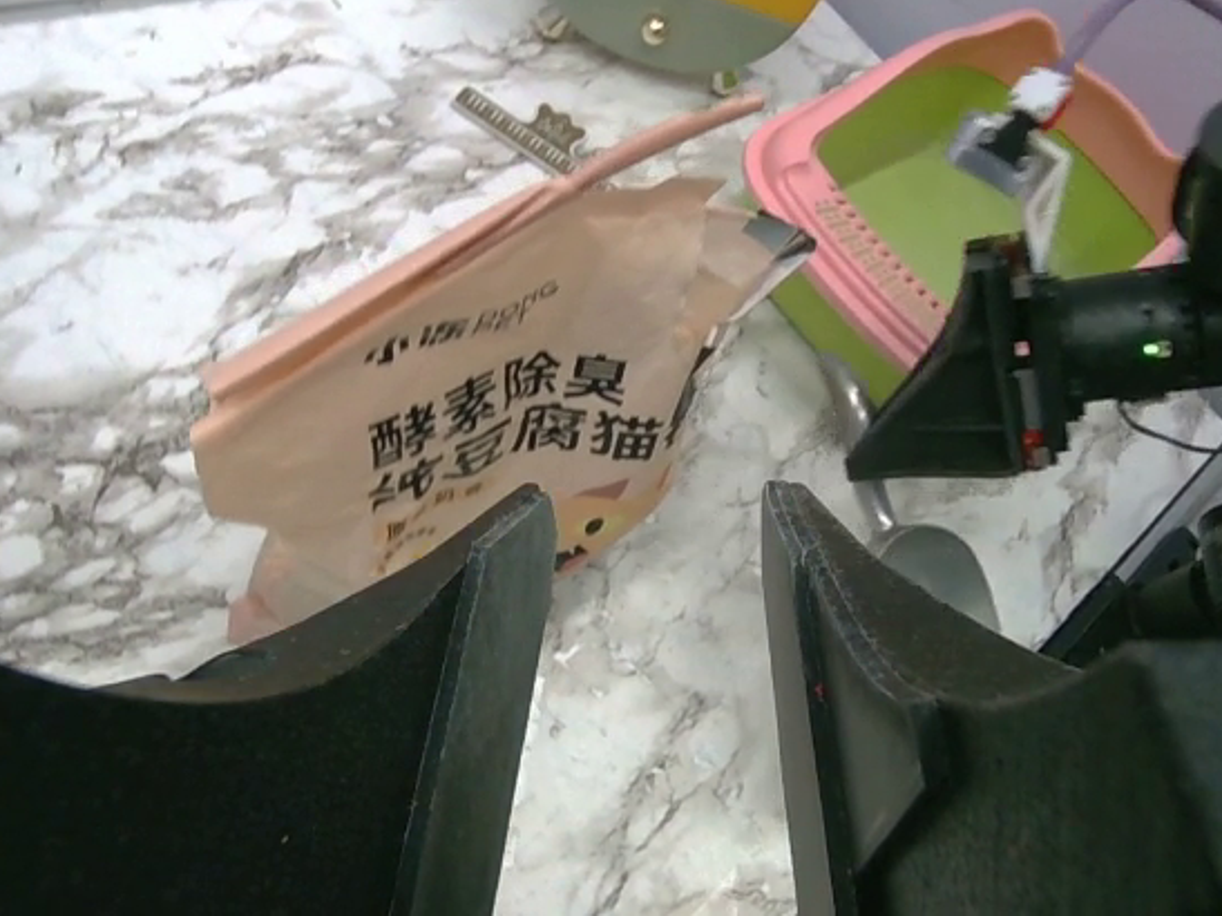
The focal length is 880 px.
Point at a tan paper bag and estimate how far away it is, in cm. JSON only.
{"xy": [528, 347], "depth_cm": 30.9}
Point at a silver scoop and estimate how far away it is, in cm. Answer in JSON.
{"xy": [930, 557], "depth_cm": 43.9}
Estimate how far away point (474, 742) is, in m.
0.093
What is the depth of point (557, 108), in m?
0.684
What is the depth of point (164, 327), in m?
0.483
